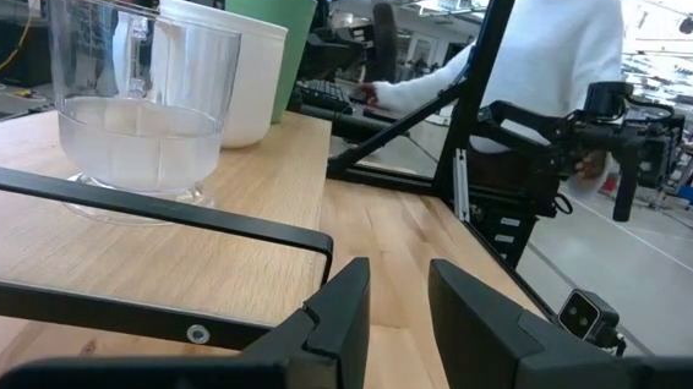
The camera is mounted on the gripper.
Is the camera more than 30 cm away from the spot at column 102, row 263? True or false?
False

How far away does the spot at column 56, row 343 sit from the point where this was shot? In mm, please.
278 mm

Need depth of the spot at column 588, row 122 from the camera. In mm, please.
775 mm

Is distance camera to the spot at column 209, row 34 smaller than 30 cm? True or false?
True

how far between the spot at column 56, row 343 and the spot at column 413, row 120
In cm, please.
64.2 cm

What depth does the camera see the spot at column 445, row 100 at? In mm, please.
769 mm

